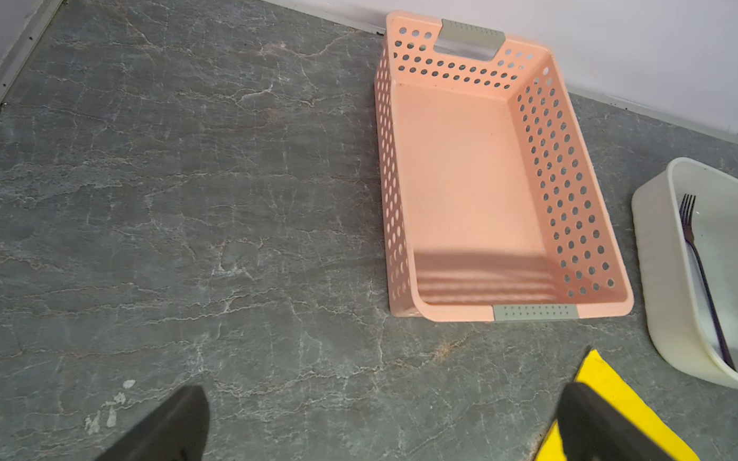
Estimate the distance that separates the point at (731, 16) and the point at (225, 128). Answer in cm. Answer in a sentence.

As the crow flies, the point at (731, 16) to the point at (225, 128) is 64.9cm.

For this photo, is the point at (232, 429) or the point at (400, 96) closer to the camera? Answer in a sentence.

Of the point at (232, 429) and the point at (400, 96), nearest the camera position is the point at (232, 429).

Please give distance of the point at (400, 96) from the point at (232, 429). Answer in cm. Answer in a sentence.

From the point at (400, 96) to the point at (232, 429) it is 35.4cm.

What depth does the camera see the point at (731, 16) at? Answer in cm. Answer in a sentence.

The camera depth at the point at (731, 16) is 44.0cm.

